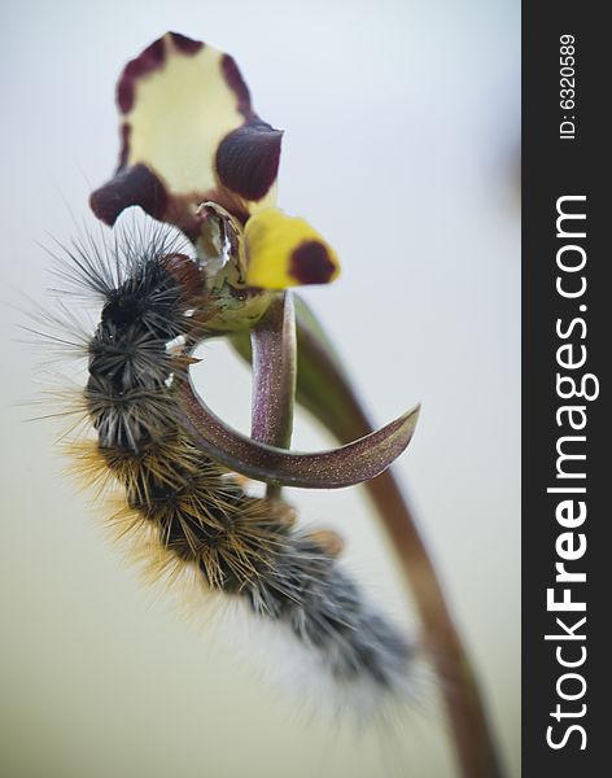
> To pick up the flower petal @ (189, 136), how wide is it across?
(A) 0.8in
(B) 0.4in
(C) 1.8in
(B) 0.4in
> What's the z-distance of the orchid flower @ (231, 243) from the camera?
(A) 1.3in
(B) 3.3in
(C) 2.1in
(D) 5.2in
(B) 3.3in
> Tell me how long the orchid flower @ (231, 243) is, end to end.
(A) 1.8in
(B) 1.2in
(B) 1.2in
